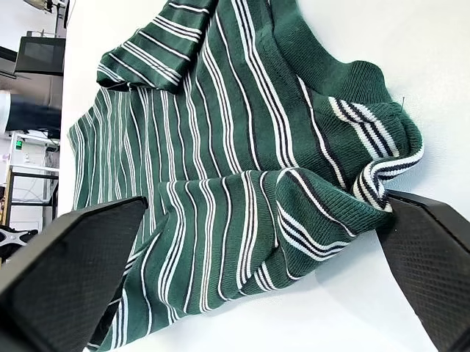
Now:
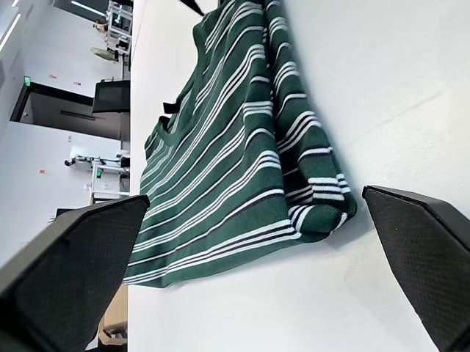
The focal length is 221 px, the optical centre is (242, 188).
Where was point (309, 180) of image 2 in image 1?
moved
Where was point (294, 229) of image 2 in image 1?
moved
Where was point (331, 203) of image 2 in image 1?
moved
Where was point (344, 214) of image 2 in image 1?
moved
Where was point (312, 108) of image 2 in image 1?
moved
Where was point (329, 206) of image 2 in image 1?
moved
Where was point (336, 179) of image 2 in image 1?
moved
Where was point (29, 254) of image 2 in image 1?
on the gripper
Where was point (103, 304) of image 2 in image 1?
on the gripper
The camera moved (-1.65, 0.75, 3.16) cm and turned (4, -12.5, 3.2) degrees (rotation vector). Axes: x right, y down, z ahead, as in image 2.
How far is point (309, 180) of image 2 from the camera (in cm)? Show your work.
In image 1: it moved, so can't triangulate
Estimated depth ~ 12.6 cm
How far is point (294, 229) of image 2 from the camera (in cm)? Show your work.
In image 1: it moved, so can't triangulate
Estimated depth ~ 12.2 cm
